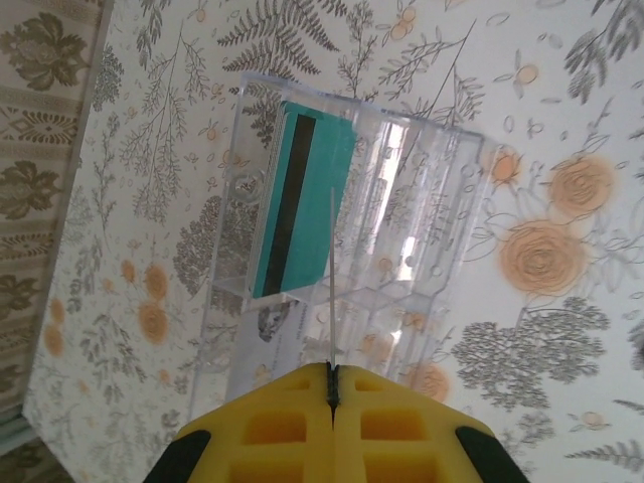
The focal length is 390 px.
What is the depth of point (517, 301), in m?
0.221
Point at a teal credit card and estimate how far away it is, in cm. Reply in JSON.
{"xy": [318, 140], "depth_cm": 17.8}
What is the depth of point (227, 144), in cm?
30.1
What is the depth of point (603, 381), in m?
0.206
